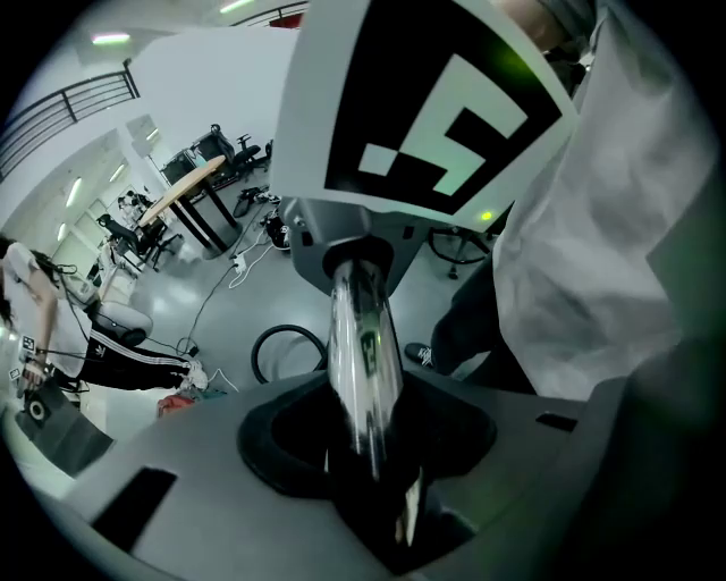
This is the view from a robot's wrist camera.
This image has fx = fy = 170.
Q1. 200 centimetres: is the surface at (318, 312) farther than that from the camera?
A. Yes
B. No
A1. B

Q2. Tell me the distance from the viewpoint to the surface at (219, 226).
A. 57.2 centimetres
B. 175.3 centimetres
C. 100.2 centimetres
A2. B

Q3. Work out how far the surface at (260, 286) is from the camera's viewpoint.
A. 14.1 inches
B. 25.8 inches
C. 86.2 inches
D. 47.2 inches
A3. D

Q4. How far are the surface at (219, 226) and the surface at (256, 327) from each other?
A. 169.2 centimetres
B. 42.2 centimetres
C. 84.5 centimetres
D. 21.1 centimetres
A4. A

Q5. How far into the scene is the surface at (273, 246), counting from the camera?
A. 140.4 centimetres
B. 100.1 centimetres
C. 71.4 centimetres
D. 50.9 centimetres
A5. A

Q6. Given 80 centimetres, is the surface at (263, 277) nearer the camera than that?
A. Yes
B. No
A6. B

